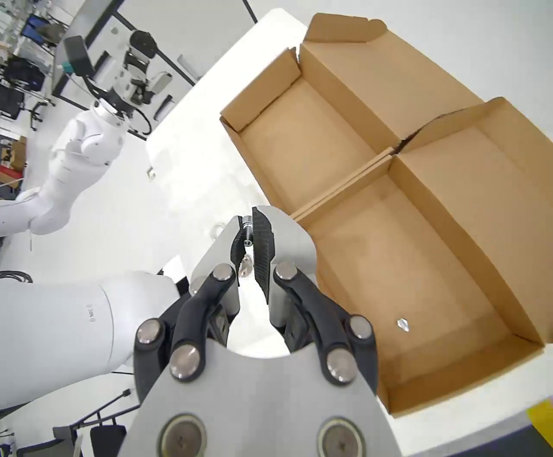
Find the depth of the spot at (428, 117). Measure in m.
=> I'd say 0.344 m.
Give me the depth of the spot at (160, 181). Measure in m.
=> Estimated at 0.639 m.
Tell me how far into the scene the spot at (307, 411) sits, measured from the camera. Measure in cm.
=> Roughly 4.8 cm.
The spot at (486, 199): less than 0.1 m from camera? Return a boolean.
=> false
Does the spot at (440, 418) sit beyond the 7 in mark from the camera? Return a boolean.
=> true
